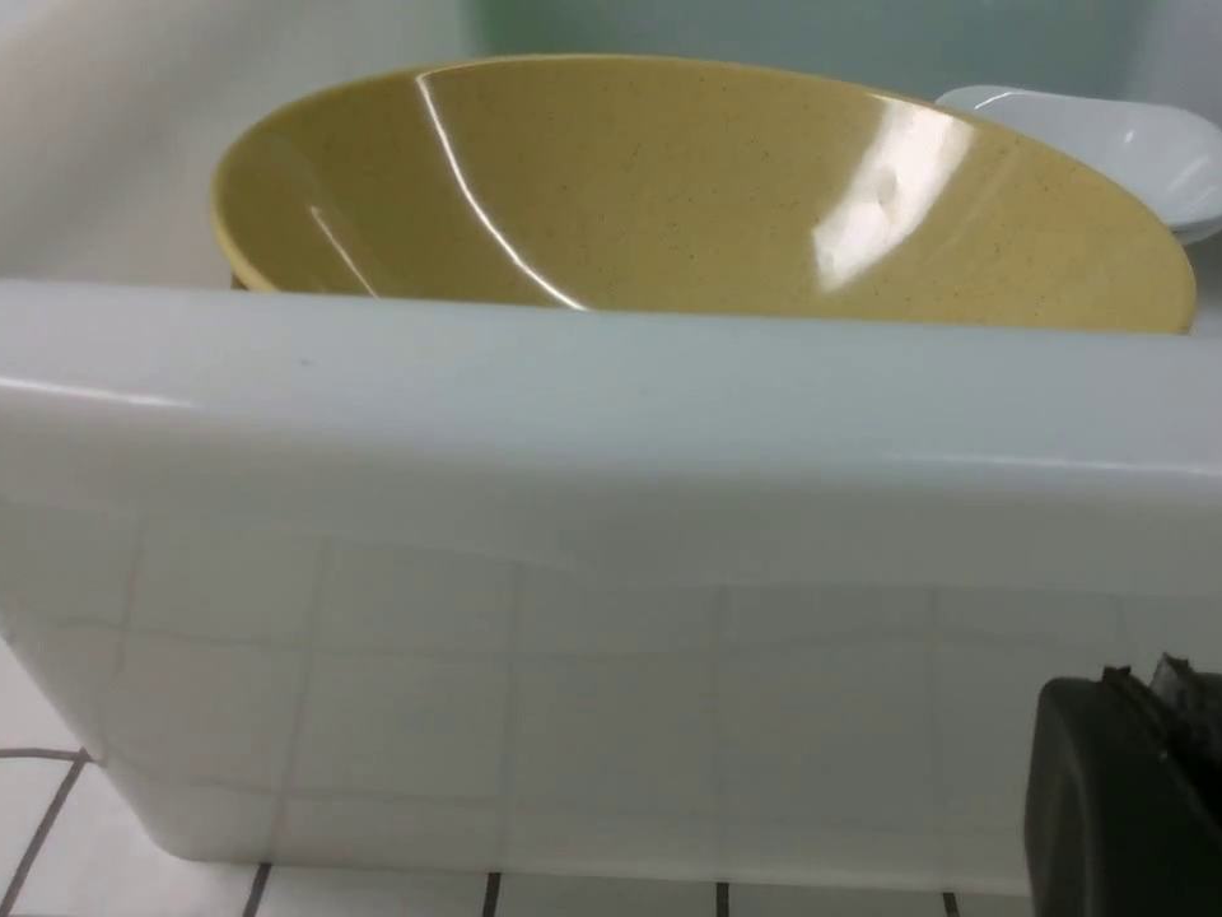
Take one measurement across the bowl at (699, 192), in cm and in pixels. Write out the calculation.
Physical size ≈ 22.4 cm
Edge pixels: (217, 166), (1143, 204)
Size in the image = √((1143 − 217)² + (204 − 166)²) = 927 px
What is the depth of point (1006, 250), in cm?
32.9
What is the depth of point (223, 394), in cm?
13.0
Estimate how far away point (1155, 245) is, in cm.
27.9
